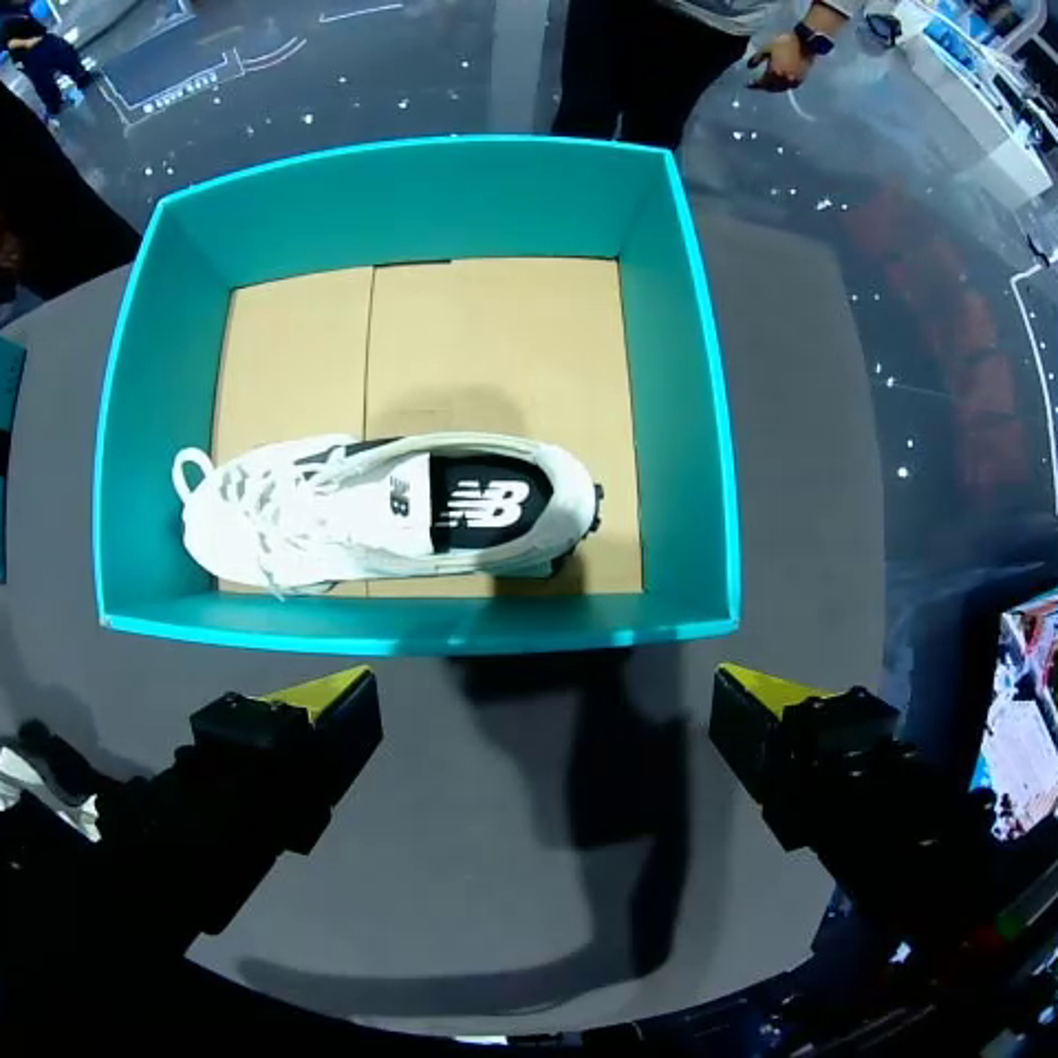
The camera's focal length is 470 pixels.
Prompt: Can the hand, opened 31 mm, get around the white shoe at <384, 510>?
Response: nope

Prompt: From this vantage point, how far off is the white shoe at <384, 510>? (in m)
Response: Close to 0.24 m.

